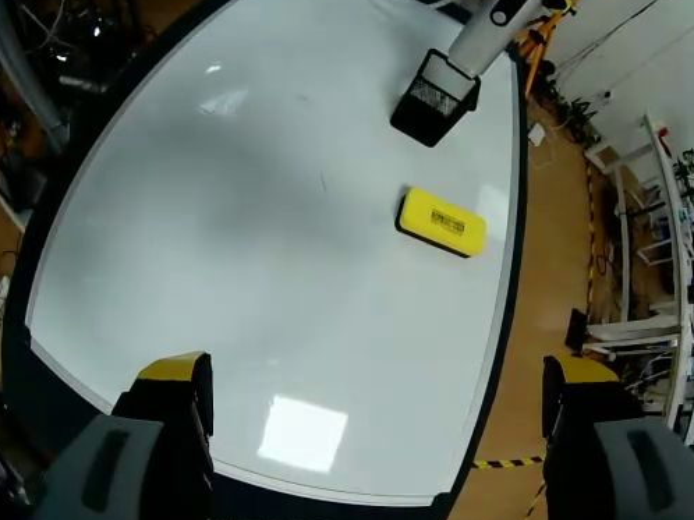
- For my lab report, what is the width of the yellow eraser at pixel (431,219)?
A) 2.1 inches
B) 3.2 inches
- A
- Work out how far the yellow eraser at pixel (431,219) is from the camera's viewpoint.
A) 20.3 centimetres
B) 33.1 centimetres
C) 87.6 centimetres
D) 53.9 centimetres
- B
